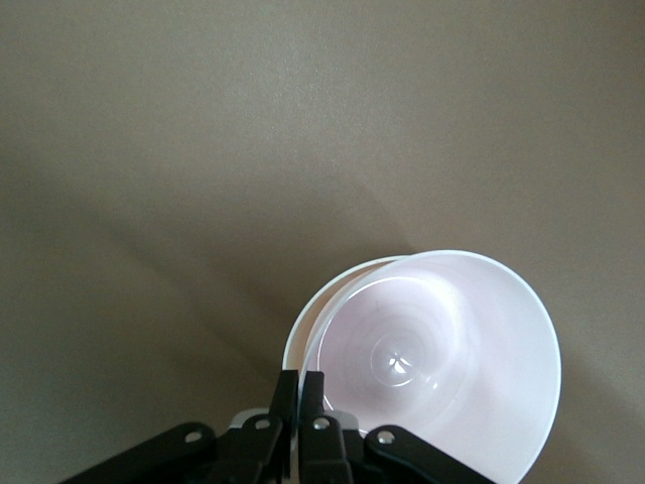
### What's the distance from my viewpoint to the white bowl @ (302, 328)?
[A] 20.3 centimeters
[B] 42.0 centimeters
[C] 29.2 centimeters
[A]

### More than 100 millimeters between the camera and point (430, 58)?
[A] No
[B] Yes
[B]

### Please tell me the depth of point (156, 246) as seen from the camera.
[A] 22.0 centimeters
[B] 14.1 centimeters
[A]

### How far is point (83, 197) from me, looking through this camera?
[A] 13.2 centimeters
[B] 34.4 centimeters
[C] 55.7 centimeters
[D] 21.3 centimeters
[D]

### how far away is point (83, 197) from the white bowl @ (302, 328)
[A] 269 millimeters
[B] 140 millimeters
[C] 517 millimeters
[B]

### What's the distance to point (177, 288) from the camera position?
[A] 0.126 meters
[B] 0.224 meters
[B]

